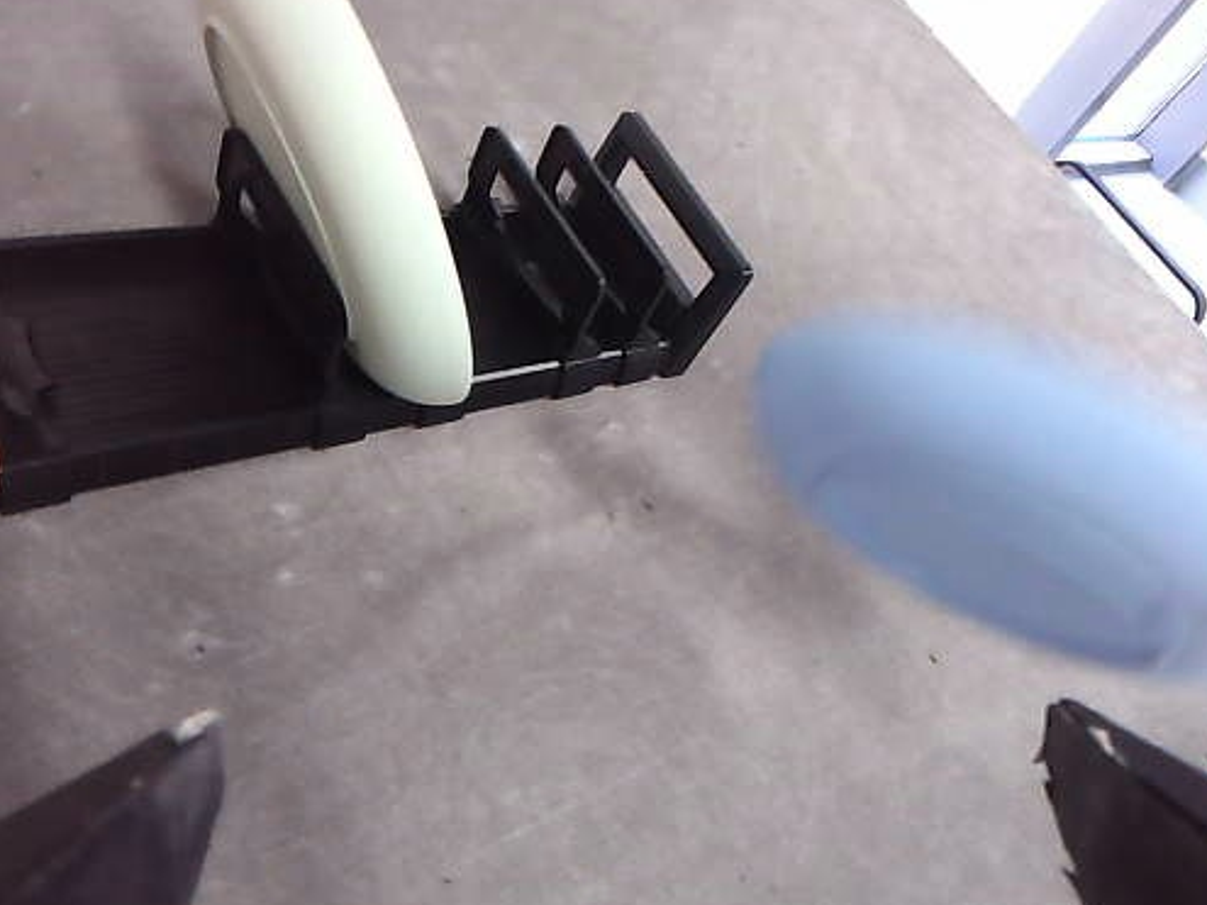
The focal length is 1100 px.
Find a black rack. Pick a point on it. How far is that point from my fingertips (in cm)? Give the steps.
Where the fingertips would meet: at (644, 740), depth: about 12.3 cm
Black rack: at (147, 352), depth: about 45.6 cm
Forward = object depth - fingertip depth = 45.6 - 12.3 = 33.3 cm
Right of the fingertips: about -20.1 cm
Down from the fingertips: about -8.0 cm
Distance = sqrt(forward^2 + right^2 + down^2) = sqrt(33.3^2 + (-20.1)^2 + (-8.0)^2) = 39.7 cm
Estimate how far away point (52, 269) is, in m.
0.45
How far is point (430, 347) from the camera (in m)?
0.39
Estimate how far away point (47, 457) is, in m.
0.39
